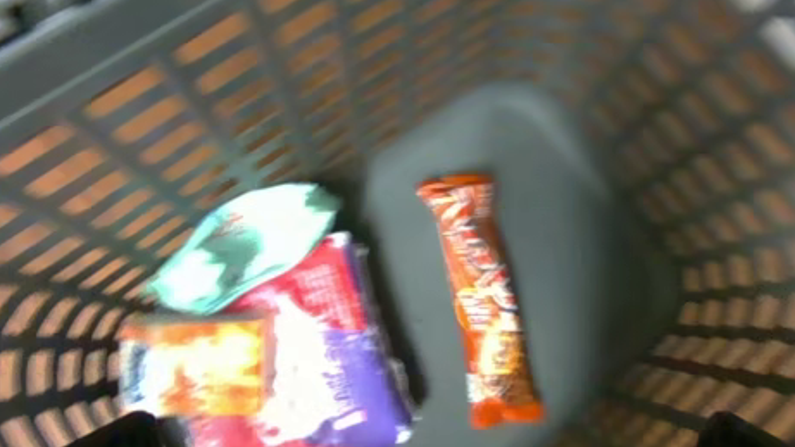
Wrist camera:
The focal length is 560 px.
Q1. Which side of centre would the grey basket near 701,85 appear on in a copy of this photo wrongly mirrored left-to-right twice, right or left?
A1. right

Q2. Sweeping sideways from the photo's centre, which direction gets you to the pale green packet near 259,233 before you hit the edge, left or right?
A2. left

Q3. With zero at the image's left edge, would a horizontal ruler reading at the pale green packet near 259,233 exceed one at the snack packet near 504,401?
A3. no

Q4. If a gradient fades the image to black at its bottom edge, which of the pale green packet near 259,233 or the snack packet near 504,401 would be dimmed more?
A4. the snack packet

